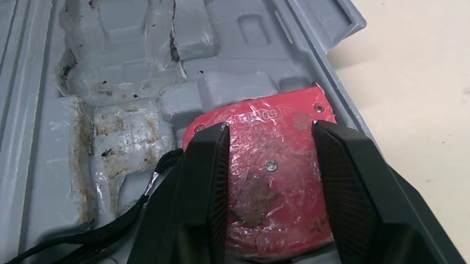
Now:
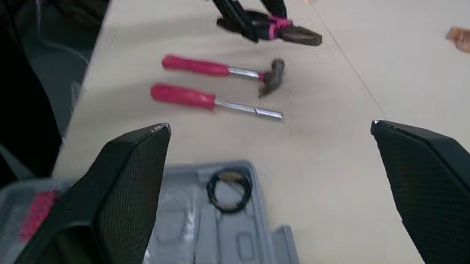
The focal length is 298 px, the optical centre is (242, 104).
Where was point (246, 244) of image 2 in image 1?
[255, 27]
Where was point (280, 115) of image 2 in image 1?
out of view
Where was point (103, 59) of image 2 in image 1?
out of view
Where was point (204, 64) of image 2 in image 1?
out of view
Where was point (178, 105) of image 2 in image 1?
out of view
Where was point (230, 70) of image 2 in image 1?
out of view
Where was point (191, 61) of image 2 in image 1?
out of view
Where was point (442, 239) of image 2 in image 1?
on the gripper
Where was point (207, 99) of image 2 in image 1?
out of view
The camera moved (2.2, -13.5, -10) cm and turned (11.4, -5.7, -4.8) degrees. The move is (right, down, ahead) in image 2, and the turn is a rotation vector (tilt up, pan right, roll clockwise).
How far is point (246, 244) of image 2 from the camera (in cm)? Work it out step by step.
In image 1: (255, 27)
Lens distortion: small
With the camera's turn undone = (255, 27) rotated by (-11.4, 5.7, 4.8) degrees = (288, 90)
Disparity in y = 90 − 244 = -154 px
Pixels from centre = 90 − 104 = -14 px
Depth = (focal length × move down − pixels from centre × move ahead) / disparity = (298 × (-13.5) − (-14) × (-10)) / (-154) = (-4023 − 140) / (-154) = -4163 / (-154) = 27.0 cm
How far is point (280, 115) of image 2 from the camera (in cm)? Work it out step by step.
In image 1: out of view, so can't triangulate
Depth by eye ≈ 39.4 cm
